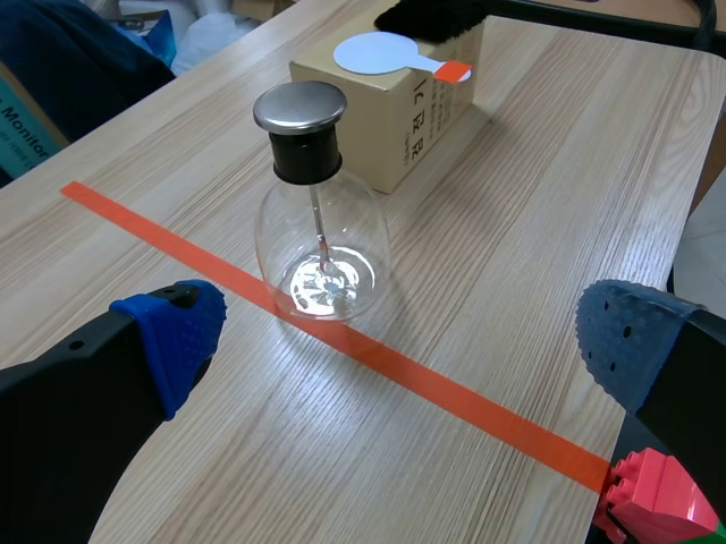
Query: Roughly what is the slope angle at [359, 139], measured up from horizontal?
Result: 90 deg
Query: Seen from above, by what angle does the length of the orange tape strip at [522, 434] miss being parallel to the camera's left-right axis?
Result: 33 deg
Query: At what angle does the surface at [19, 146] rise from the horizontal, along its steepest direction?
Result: 76 deg
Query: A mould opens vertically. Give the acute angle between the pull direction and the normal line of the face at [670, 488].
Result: 32 deg
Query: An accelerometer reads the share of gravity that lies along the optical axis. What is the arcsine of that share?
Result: 52 deg
